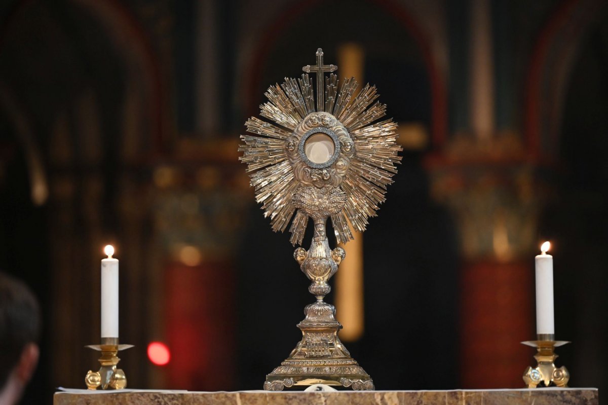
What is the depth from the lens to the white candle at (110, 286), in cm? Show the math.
Edges: (109, 244), (109, 338)
Actual size across the view ≈ 25.0 cm
Size in pixels = 338 − 244 = 94 px
Focal length ≈ 2380 px
Distance = focal length × actual size ÷ size in pixels = 2380 × 25.0 ÷ 94 = 633.0 cm
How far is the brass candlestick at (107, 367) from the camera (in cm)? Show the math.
Edges: (109, 337), (109, 389)
Actual size across the view ≈ 13.5 cm
Size in pixels = 389 − 337 = 52 px
Distance = focal length × actual size ÷ size in pixels = 2380 × 13.5 ÷ 52 = 617.9 cm
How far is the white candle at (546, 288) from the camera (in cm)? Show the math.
Edges: (543, 242), (545, 336)
Actual size across the view ≈ 24.9 cm
Size in pixels = √((545 − 543)² + (336 − 242)²) = 94 px
Distance = focal length × actual size ÷ size in pixels = 2380 × 24.9 ÷ 94 = 630.4 cm
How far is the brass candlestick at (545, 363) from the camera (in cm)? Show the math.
Edges: (545, 339), (545, 386)
Actual size across the view ≈ 12.4 cm
Size in pixels = 386 − 339 = 47 px
Distance = focal length × actual size ÷ size in pixels = 2380 × 12.4 ÷ 47 = 627.9 cm
